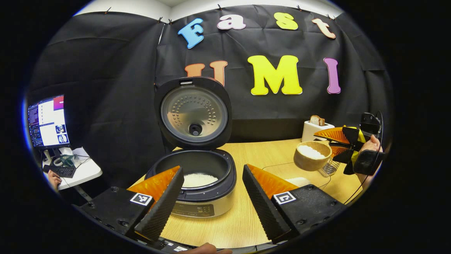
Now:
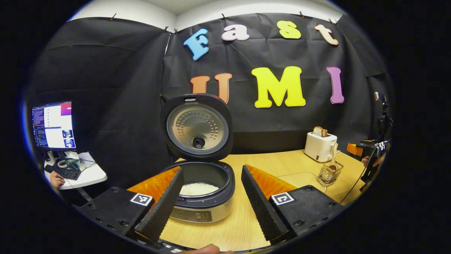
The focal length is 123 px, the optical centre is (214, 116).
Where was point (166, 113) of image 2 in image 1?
[160, 99]
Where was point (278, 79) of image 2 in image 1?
[275, 67]
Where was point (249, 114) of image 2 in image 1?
[246, 102]
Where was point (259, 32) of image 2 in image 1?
[255, 22]
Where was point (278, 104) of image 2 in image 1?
[275, 91]
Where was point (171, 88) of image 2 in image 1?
[165, 77]
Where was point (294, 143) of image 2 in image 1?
[291, 131]
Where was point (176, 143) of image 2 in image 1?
[171, 131]
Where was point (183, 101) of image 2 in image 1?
[178, 84]
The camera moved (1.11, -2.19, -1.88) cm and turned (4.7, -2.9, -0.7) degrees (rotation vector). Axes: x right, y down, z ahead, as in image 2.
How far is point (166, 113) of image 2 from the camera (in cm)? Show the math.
Same point in image 1: (160, 99)
Lens distortion: too large to triangulate
Estimated depth: about 34.7 cm
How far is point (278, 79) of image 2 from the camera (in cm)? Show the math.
Same point in image 1: (275, 67)
Lens distortion: too large to triangulate
Estimated depth: about 67.8 cm
